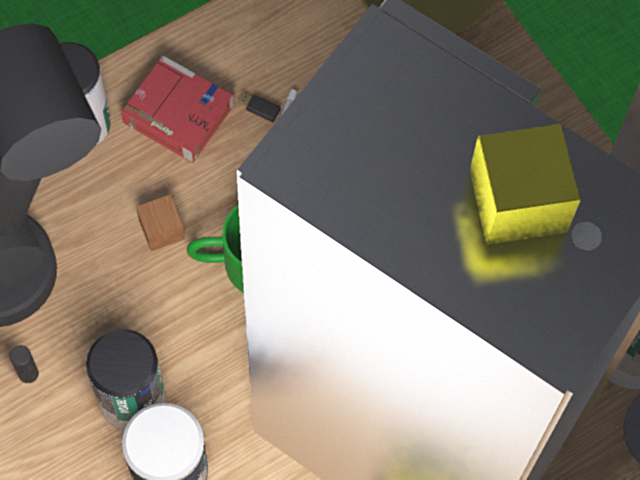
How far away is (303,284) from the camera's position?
1173 mm

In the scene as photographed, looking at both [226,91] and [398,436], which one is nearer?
[398,436]

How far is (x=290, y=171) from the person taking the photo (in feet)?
3.554

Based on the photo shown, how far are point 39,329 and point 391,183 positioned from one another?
0.685 metres

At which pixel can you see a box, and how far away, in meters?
(177, 109), 1.736 meters

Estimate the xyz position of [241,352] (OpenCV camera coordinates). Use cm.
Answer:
(-7.9, 11.3, 166.5)

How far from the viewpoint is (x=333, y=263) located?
1100mm

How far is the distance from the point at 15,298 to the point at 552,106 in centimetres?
60.0

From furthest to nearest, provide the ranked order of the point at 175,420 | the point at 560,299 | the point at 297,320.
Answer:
the point at 175,420 → the point at 297,320 → the point at 560,299

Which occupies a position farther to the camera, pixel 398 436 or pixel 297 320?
pixel 398 436

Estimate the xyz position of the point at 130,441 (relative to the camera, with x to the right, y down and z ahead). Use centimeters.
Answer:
(-17.2, 18.3, 151.4)

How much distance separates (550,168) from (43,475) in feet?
2.505

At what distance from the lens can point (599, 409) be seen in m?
1.650

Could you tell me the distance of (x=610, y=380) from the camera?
5.445ft

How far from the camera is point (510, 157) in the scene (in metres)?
1.032

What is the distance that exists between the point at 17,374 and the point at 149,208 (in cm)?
21.2

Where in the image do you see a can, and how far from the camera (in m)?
(165, 445), 1.513 m

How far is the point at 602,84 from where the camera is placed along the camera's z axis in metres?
2.846

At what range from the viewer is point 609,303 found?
1.053 meters
